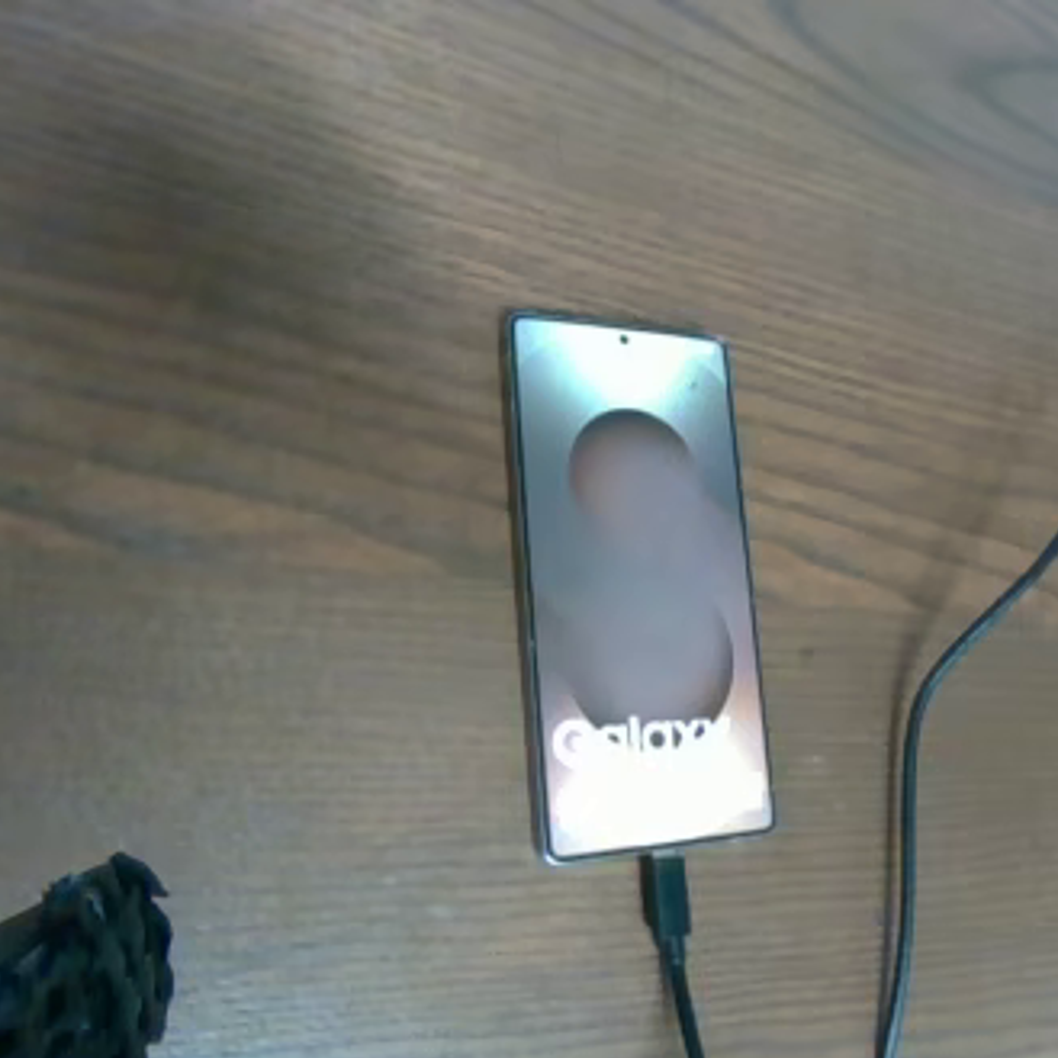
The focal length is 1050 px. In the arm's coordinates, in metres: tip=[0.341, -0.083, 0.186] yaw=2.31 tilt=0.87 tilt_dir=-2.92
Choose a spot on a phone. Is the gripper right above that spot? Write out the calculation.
Phone: pixel (628, 496)
Going straight down, the gripper lands at: (259, 892)
Gap right in the image ~ 0.095 m
Gap up in the image ~ 0.119 m
Image right, in the arm's axes = (cos(yaw), sin(yaw)) = (cos(2.31), sin(2.31)) = (-0.674, 0.739)
Image up, in the arm's axes = (-sin(yaw), cos(yaw)) = (-0.739, -0.674)
Move = gap right * image right + gap up * image up = 0.095 * (-0.674, 0.739) + 0.119 * (-0.739, -0.674) = (-0.152, -0.010) m
New position = tip + move = (0.341, -0.083) + (-0.152, -0.010) = (0.189, -0.093) m
Length of the move = sqrt((-0.152)**2 + (-0.010)**2) = 0.152 m
Lined up (within 0.02 m)? 0.152 >= 0.02, so no
